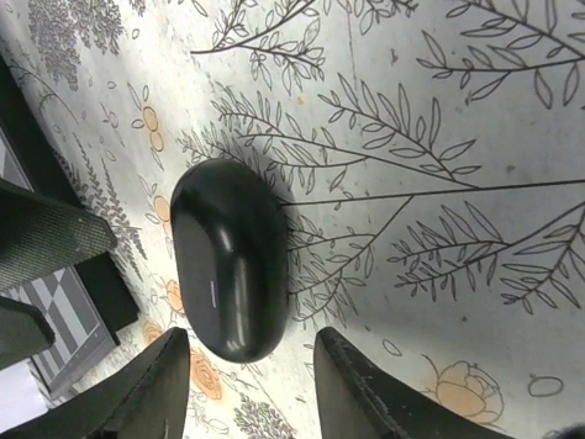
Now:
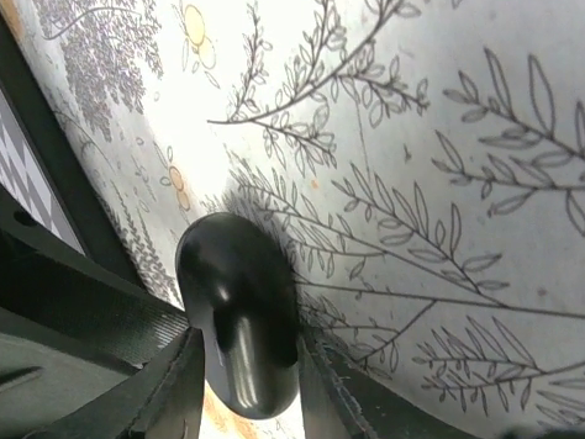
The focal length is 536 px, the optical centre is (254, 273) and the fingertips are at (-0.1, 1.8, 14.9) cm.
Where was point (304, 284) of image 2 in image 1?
[283, 205]
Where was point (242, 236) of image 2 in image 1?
[237, 174]
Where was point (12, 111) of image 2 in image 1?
out of view
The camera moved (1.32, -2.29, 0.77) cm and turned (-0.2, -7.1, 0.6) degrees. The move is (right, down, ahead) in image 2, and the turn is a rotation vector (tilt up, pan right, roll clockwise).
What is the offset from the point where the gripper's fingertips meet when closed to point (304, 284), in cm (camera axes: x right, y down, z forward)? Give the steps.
In image 1: (283, 205)
Lens distortion: small
With the camera's turn undone = (283, 205) rotated by (0.2, 7.1, -0.6) degrees = (350, 201)
Shift in y = 201 - 284 = -83 px
Pixels from centre = 201 - 273 = -72 px
Depth = (focal length · move down - pixels from centre · move ahead) / shift = (536 · (-2.29) - (-72) · 0.77) / (-83) = (-1227.44 - (-55.44)) / (-83) = -1172 / (-83) = 14.1 cm
Right of the camera = (x - centre x) · depth / focal length = (304 - 254) · 14.1 / 536 = 1.3 cm
Down from the camera = (y - centre y) · depth / focal length = (284 - 273) · 14.1 / 536 = 0.3 cm
Offset = (right, down, depth) - fingertips = (1.3, 0.3, 14.1) - (-0.1, 1.8, 14.9) = (1.4, -1.5, -0.8) cm
Between the fingers? maybe
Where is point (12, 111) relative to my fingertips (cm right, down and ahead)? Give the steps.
In image 1: out of view, so can't triangulate
Depth by eye ≈ 28.6 cm
Right of the camera = (x - centre x) · depth / focal length = (12 - 254) · 28.6 / 536 = -12.9 cm
Down from the camera = (y - centre y) · depth / focal length = (111 - 273) · 28.6 / 536 = -8.6 cm
Offset = (right, down, depth) - fingertips = (-12.9, -8.6, 28.6) - (-0.1, 1.8, 14.9) = (-12.8, -10.4, 13.7) cm
Between the fingers? no
